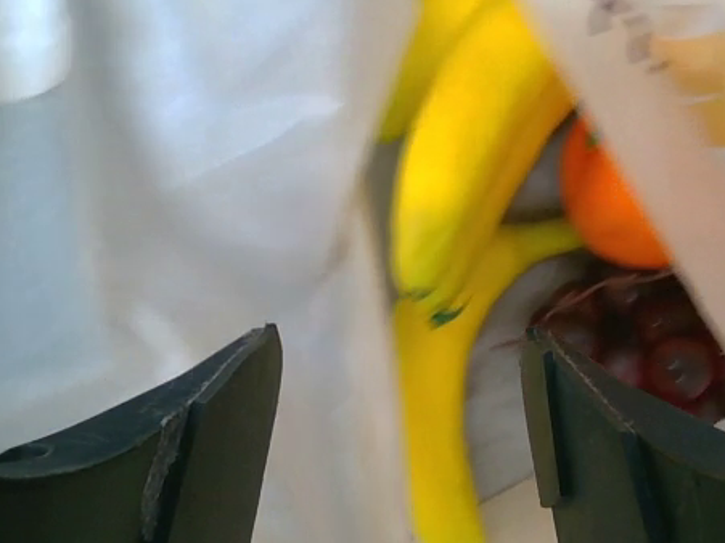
- If a person has spotted the orange round @ <602, 209>, is looking rightward in the picture the right advice for finding the yellow fruit @ <434, 352>? Return JSON.
- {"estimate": "no"}
- Rejecting the object shown lower in the frame, which of the yellow fruit @ <434, 352> or the orange round @ <602, 209> would be chosen? Return JSON.
- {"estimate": "the orange round"}
- A tight bounding box around the yellow fruit @ <434, 352> must grow to also include the orange round @ <602, 209>. Which side edge has to be pushed outward, the right or left one? Return JSON.
- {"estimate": "right"}
